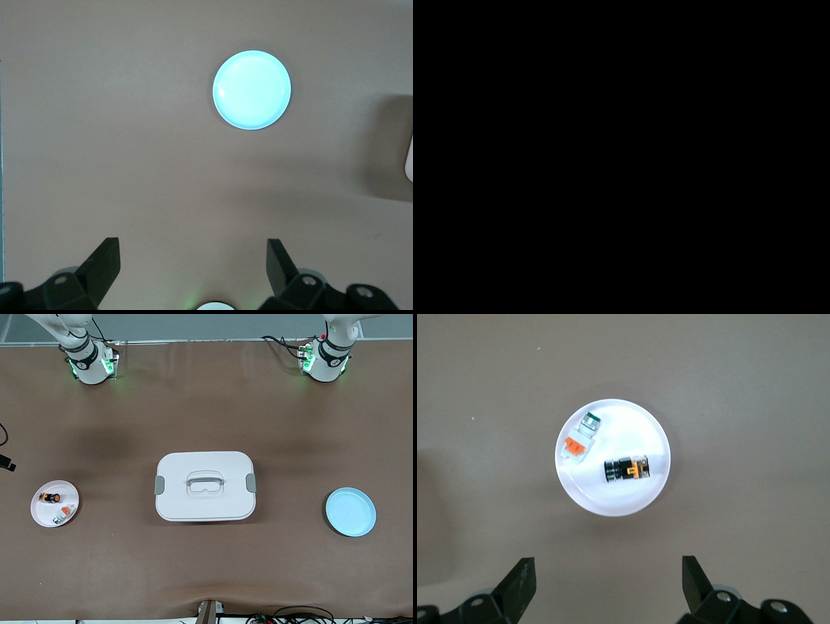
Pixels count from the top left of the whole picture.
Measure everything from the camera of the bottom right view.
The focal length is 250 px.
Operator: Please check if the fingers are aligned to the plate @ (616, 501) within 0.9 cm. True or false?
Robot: false
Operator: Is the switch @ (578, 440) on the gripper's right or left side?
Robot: left
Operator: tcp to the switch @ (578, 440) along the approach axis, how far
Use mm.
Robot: roughly 232 mm
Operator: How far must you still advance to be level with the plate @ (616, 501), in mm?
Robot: roughly 251 mm
